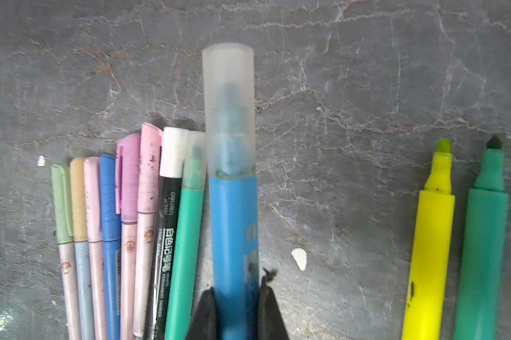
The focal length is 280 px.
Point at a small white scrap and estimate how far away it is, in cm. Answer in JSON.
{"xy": [300, 255], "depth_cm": 16.8}
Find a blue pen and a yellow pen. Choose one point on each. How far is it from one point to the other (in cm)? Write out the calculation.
Blue pen: pixel (227, 59), depth ≈ 8.1 cm
Yellow pen: pixel (435, 202), depth ≈ 13.9 cm
Offset in the image plane ≈ 11.4 cm
Depth offset = 13.9 - 8.1 = 5.8 cm
Distance = √(offset in the image plane² + depth offset²) = √(11.4² + 5.8²) = 12.8 cm
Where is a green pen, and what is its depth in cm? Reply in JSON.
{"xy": [194, 167], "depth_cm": 17.9}
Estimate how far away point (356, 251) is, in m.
0.160
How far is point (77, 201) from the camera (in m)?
0.205
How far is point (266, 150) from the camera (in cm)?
17.7
